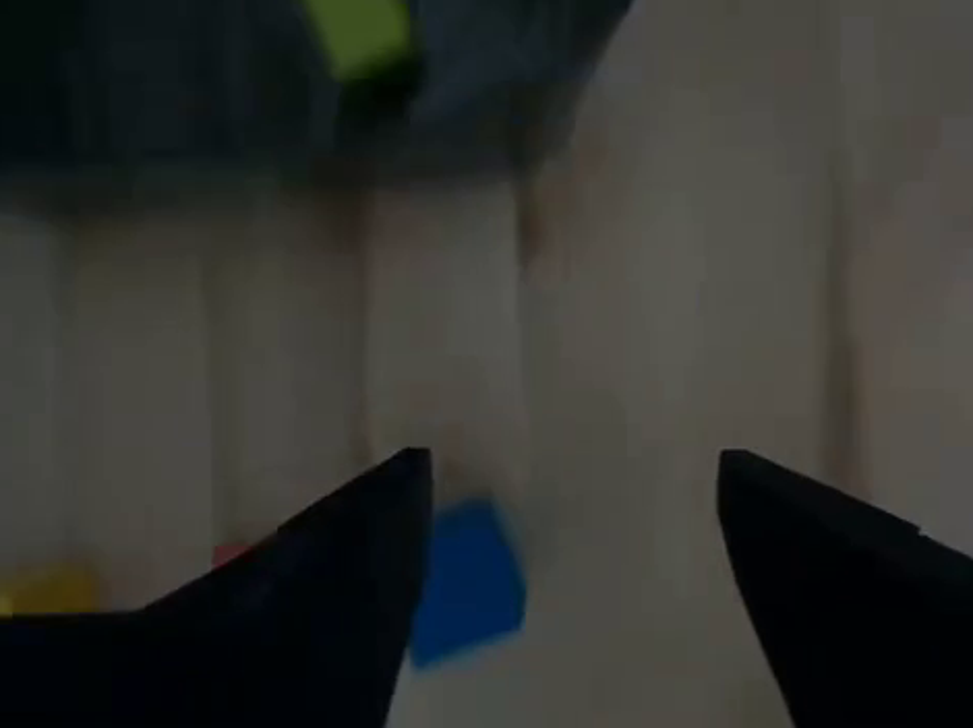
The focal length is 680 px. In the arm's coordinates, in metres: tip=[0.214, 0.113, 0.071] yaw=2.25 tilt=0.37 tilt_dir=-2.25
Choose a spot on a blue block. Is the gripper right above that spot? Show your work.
Blue block: pixel (470, 580)
Going straight down, the gripper lands at: (577, 426)
Error right in the image ≈ -0.025 m
Error up in the image ≈ -0.036 m
Image right, in the arm's axes = (cos(yaw), sin(yaw)) = (cos(2.25), sin(2.25)) = (-0.628, 0.778)
Image up, in the arm's axes = (-sin(yaw), cos(yaw)) = (-0.778, -0.628)
Move = error right * image right + error up * image up = -0.025 * (-0.628, 0.778) + (-0.036) * (-0.778, -0.628) = (0.044, 0.003) m
Target = tip + move = (0.214, 0.113) + (0.044, 0.003) = (0.258, 0.116) m
Distance to move = sqrt(0.044^2 + 0.003^2) = 0.044 m
Lined up (within 0.02 m)? 0.044 >= 0.02, so no
